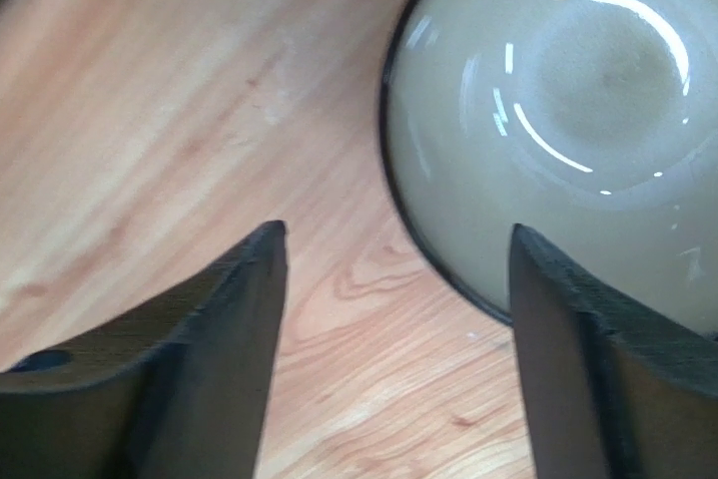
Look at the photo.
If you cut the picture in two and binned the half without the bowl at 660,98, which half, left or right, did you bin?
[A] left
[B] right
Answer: A
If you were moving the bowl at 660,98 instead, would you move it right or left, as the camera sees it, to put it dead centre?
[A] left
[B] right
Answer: A
